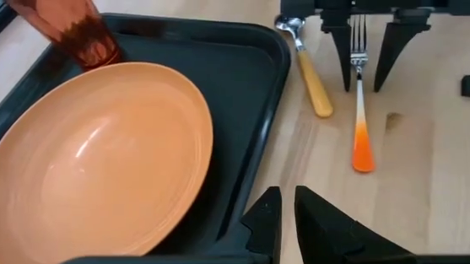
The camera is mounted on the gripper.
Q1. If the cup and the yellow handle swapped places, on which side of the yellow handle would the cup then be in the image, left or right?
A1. Right.

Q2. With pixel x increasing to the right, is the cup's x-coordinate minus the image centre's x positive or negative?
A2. Negative.

